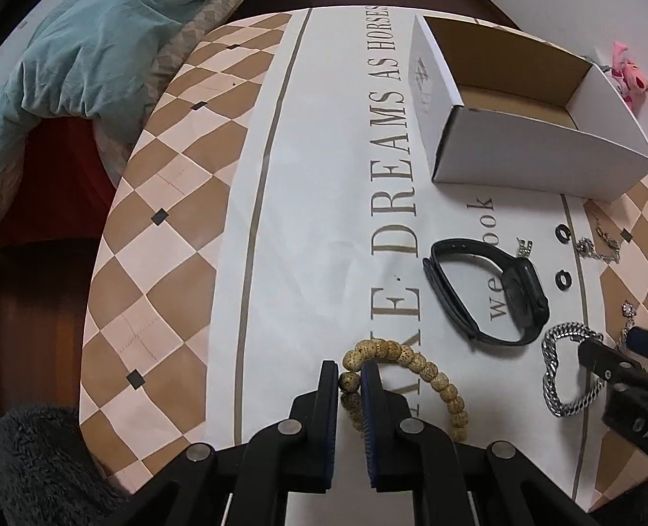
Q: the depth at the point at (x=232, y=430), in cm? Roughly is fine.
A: 15
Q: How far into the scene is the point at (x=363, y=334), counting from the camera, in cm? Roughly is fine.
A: 16
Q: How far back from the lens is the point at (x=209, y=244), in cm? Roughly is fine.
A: 19
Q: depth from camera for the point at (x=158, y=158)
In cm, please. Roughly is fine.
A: 23
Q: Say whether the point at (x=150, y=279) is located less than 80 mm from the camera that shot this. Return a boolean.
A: False
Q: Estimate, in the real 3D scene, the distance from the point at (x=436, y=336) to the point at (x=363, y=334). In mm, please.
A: 41
